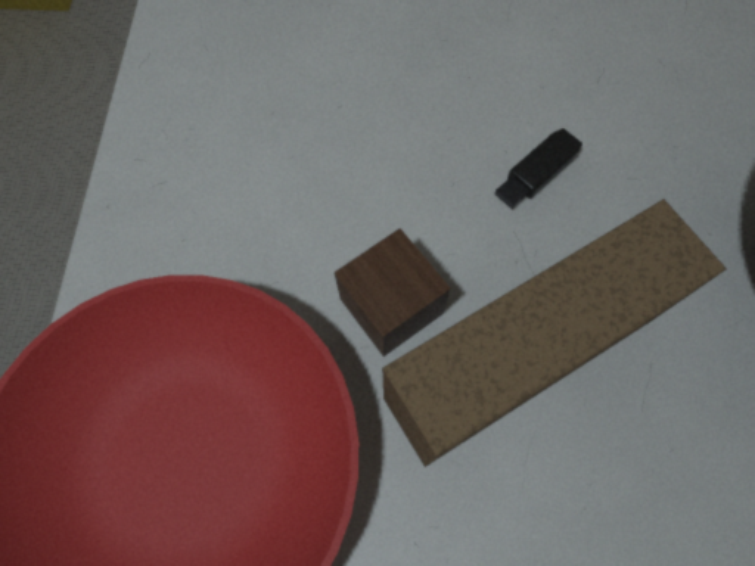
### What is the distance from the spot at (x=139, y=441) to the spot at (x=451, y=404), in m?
0.141

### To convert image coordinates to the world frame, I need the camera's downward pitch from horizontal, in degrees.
69

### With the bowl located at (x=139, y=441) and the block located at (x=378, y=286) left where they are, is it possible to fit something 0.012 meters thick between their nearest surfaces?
Yes

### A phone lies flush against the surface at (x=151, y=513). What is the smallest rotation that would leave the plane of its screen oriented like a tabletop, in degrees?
0

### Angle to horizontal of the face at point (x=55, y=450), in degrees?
35

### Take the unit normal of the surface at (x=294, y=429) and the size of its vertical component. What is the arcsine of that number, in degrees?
60

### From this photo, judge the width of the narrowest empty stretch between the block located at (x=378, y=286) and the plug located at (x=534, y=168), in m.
0.059

